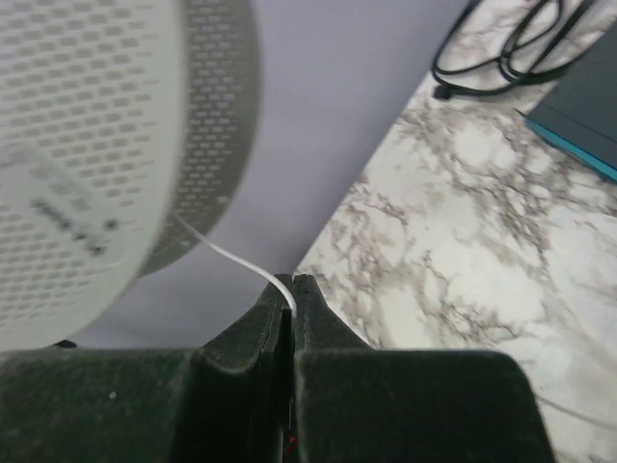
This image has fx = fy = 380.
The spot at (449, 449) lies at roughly 2.9 cm from the camera.
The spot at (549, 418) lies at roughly 27.6 cm from the camera.
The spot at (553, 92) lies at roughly 33.3 cm from the camera.
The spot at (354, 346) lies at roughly 7.6 cm from the camera.
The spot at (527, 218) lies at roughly 35.4 cm from the camera.
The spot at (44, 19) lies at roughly 8.7 cm from the camera.
